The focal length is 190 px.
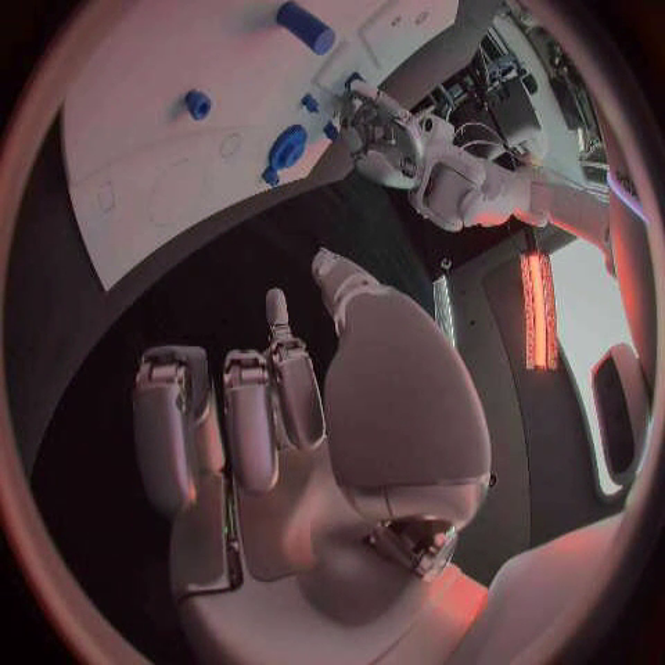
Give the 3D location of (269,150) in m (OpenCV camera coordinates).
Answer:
(-0.075, -0.188, 0.191)

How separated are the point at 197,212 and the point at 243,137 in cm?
8.7

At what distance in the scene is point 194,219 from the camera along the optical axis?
174 mm

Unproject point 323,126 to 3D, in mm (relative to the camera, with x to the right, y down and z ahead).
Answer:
(-7, -266, 232)

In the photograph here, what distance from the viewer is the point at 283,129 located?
0.175m

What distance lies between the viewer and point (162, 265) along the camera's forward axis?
18.4cm

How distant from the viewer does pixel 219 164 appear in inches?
5.58

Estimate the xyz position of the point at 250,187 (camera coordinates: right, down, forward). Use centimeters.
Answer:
(-11.4, -16.9, 22.9)

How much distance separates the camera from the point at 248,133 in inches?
5.47

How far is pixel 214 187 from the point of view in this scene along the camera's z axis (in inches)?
6.43

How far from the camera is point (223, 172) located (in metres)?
0.158

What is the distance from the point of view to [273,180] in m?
0.231

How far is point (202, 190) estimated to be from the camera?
0.494 ft
